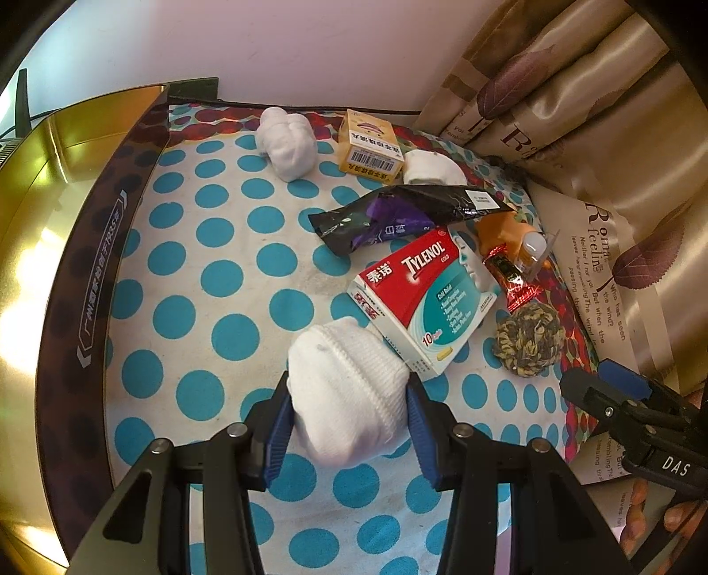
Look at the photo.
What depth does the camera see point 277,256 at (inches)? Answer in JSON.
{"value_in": 6.0}
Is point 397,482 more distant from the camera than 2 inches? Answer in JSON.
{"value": true}
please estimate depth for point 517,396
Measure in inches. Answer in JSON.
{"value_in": 6.7}
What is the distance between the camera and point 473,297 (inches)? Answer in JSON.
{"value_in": 6.6}
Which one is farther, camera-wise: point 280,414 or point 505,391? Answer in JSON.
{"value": "point 505,391"}
